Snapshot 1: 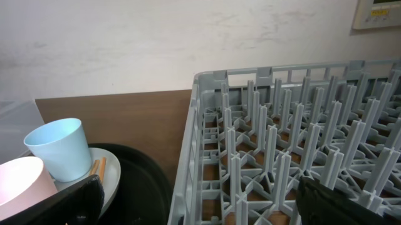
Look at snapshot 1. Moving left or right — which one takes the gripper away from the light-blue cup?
Right.

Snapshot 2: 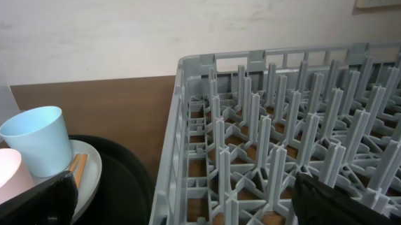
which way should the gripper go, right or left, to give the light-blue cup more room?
Right.

